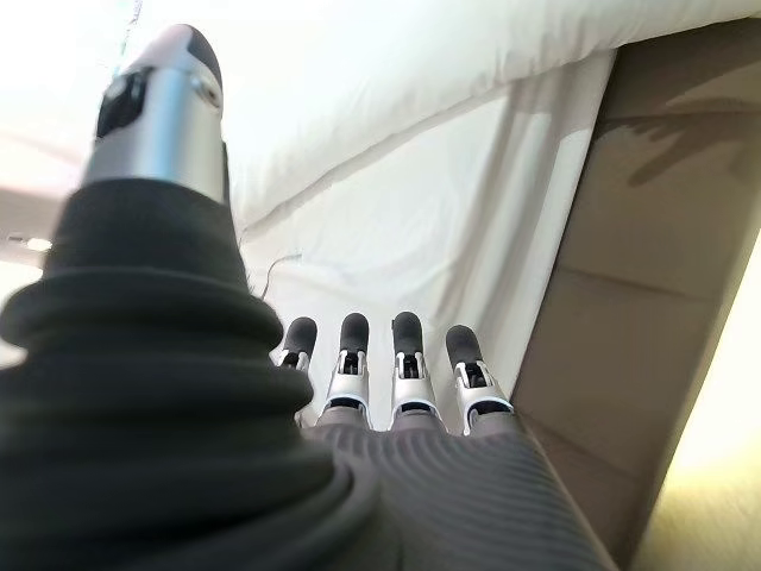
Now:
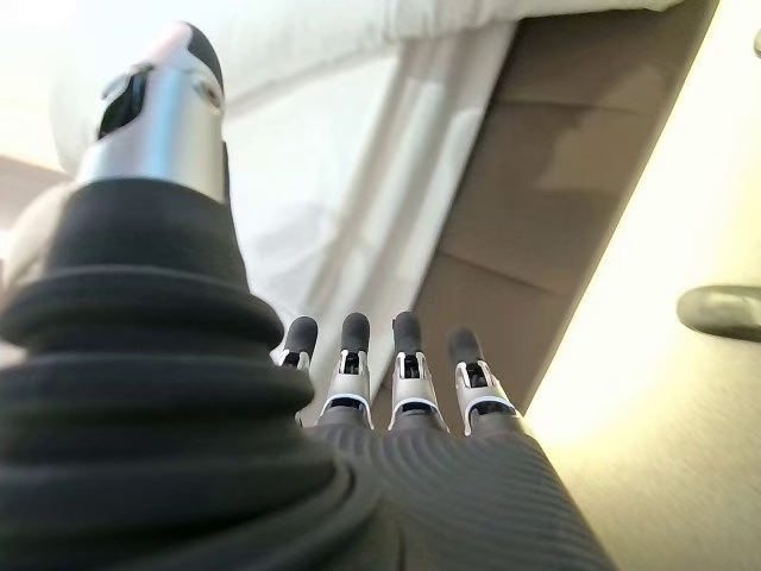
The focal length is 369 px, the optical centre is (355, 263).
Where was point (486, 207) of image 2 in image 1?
[608, 217]
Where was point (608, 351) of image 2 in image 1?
out of view
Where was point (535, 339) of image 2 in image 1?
[682, 343]
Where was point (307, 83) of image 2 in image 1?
[422, 132]
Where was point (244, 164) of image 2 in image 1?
[368, 205]
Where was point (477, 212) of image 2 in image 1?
[598, 223]
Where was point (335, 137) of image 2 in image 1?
[452, 170]
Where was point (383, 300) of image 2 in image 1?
[507, 312]
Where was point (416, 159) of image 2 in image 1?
[529, 181]
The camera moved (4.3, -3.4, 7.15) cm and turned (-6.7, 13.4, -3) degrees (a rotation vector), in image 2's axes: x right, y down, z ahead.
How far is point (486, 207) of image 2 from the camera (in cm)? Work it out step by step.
Match in image 1: (608, 217)
Lens distortion: too large to triangulate
Depth by eye: about 45.4 cm
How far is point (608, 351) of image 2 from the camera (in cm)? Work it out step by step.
Match in image 1: out of view, so can't triangulate
Depth by eye: about 49.8 cm
